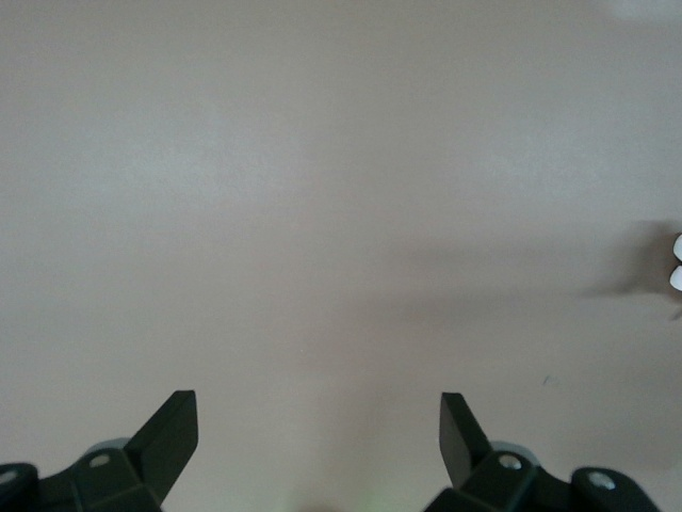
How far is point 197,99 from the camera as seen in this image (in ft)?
1.993

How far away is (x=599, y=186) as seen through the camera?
0.647m

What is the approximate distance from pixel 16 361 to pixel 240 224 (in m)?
0.423

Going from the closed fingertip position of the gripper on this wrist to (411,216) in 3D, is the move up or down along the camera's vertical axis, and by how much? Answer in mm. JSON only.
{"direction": "up", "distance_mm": 132}

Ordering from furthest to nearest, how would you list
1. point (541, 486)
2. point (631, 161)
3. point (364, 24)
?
point (631, 161) > point (364, 24) > point (541, 486)

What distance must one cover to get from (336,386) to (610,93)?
0.627 m

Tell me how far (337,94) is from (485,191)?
27.1 centimetres

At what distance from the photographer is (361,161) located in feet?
2.063

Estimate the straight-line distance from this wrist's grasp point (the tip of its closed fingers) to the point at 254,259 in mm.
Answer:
501

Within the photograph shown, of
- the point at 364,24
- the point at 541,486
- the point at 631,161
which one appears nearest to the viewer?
the point at 541,486

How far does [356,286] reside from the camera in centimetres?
65.6

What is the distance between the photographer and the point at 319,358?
0.671m

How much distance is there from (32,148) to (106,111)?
0.124 m

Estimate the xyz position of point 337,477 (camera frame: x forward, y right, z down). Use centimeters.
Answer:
(70.3, -1.2, 37.1)

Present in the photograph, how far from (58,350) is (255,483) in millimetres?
389

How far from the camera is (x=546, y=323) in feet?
2.219

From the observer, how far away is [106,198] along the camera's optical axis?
623mm

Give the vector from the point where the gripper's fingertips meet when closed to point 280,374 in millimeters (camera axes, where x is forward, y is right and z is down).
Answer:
(509, -93, 124)

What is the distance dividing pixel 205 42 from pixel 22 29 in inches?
10.04

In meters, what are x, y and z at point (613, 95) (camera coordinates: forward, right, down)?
(0.627, 0.412, -0.253)

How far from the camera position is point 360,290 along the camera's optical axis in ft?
2.157

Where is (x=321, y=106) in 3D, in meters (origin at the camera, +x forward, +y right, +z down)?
(0.615, -0.034, -0.230)

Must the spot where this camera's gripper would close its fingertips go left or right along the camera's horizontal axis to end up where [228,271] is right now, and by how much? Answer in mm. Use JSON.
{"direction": "left", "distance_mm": 171}

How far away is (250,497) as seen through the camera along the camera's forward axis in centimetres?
70.4

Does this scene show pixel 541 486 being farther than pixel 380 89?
No

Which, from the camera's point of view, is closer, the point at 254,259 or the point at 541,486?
the point at 541,486
